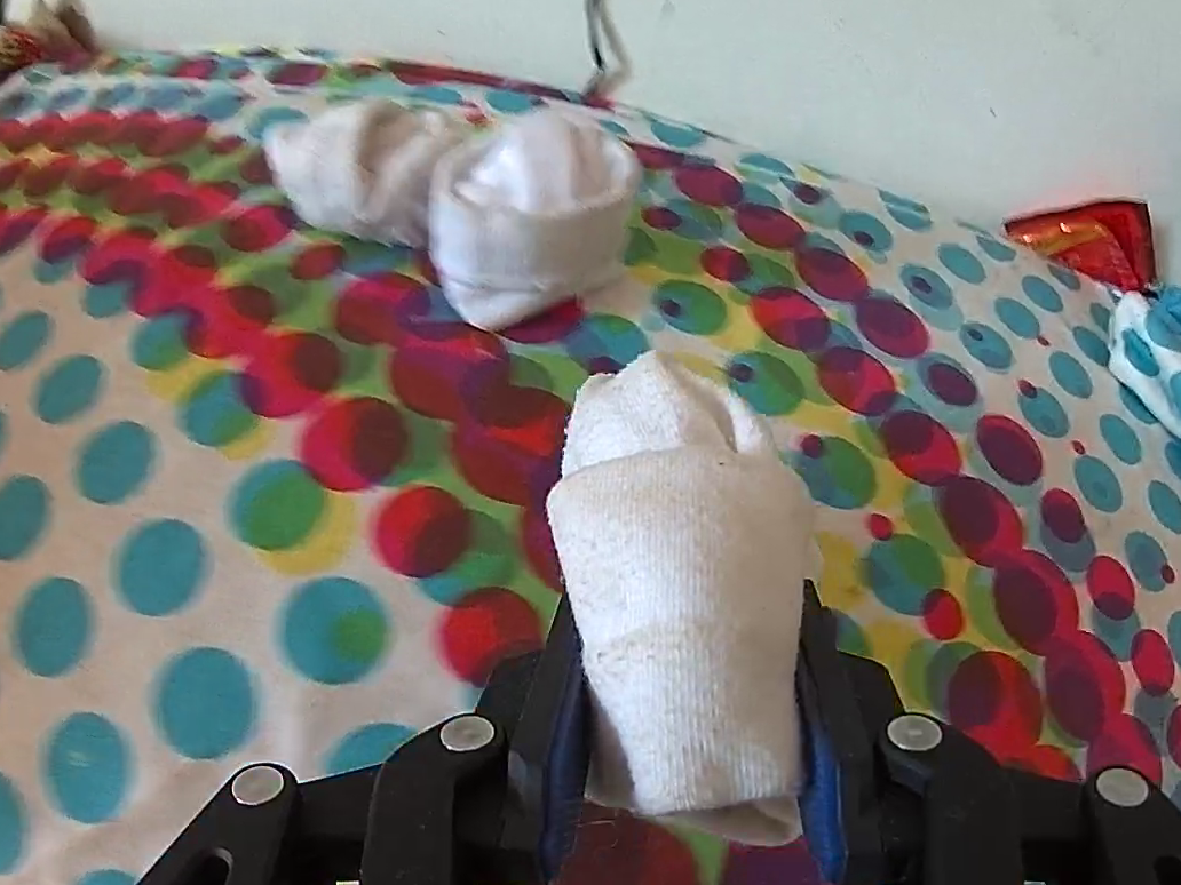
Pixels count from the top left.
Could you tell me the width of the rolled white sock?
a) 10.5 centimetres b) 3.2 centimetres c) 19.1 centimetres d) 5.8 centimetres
b
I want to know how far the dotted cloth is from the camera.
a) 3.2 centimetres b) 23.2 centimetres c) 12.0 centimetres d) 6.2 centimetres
c
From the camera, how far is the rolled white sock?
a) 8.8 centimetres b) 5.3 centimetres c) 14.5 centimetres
a
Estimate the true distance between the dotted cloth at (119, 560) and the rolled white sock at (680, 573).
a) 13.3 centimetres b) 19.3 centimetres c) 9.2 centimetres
a
